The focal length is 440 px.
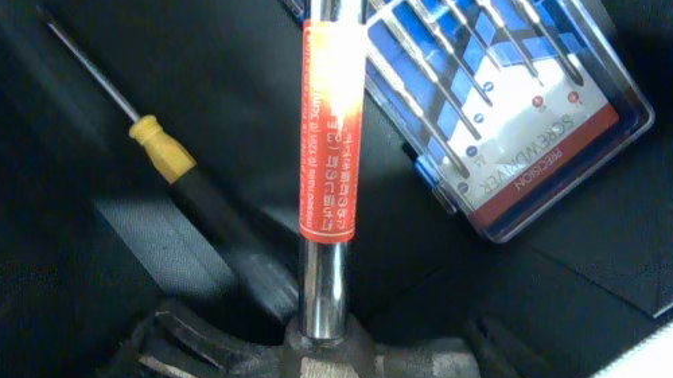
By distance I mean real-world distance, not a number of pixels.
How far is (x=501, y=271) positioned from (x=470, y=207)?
0.025 metres

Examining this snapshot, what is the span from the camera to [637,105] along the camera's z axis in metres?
0.156

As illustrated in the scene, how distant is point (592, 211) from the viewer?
13.8 cm

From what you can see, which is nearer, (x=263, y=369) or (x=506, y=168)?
(x=263, y=369)

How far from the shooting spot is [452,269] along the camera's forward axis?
0.161 m

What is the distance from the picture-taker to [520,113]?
15.9cm

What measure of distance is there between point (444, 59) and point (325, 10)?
9.6 centimetres

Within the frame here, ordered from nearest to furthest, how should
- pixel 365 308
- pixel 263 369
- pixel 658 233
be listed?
pixel 263 369
pixel 658 233
pixel 365 308

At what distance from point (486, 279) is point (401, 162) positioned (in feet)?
0.161

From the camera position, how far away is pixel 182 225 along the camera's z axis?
0.512 ft

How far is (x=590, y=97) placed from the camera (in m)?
0.161

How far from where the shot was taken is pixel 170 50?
148 mm

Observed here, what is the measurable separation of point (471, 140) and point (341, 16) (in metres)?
0.102

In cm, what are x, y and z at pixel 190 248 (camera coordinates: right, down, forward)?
(-5.3, 2.1, 15.7)

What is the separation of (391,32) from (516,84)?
0.160 ft

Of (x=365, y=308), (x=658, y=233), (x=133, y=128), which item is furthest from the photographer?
(x=365, y=308)

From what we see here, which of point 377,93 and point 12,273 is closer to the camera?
point 12,273

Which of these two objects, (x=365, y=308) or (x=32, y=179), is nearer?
(x=32, y=179)

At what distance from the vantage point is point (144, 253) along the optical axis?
0.511ft

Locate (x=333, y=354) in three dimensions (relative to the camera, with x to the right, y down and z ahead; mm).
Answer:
(-1, 31, 83)

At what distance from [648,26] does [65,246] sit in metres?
0.197

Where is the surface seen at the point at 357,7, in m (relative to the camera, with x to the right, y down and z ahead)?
(0.003, -0.029, 0.069)

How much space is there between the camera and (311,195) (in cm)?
7.6
